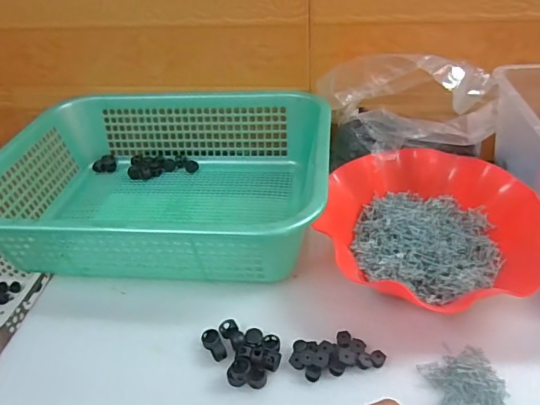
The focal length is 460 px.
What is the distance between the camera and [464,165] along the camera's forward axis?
0.53 metres

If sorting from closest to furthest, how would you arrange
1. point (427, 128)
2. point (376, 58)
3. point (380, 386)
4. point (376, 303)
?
point (380, 386) → point (376, 303) → point (427, 128) → point (376, 58)

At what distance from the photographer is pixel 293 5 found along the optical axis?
0.57 meters

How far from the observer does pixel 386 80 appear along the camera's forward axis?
580mm

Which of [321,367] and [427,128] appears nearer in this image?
[321,367]

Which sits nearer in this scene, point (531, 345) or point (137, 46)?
point (531, 345)

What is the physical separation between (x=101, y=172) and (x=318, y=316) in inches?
16.28

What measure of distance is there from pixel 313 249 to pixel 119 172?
335 millimetres

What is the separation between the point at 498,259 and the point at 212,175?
38.1 centimetres

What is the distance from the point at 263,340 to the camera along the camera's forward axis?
42.4 cm

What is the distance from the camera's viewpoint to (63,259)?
50.1 cm

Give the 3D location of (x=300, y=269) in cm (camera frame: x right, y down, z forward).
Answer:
(3.2, 7.3, 49.9)

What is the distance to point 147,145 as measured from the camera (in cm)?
68.5

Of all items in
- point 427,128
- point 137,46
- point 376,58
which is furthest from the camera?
point 137,46

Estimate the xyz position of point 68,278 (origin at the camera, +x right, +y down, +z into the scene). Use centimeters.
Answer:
(-22.1, 8.3, 50.8)

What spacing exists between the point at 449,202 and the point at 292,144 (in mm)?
226

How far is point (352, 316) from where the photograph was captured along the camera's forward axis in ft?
1.45

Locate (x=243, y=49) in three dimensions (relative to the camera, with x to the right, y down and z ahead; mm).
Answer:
(-36, -202, 613)

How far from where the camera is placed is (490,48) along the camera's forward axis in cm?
57.5

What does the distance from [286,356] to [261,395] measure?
0.131 feet

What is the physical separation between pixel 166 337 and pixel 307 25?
0.41 m

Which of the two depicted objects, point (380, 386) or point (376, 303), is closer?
point (380, 386)

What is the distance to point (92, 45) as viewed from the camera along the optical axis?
2.155 feet
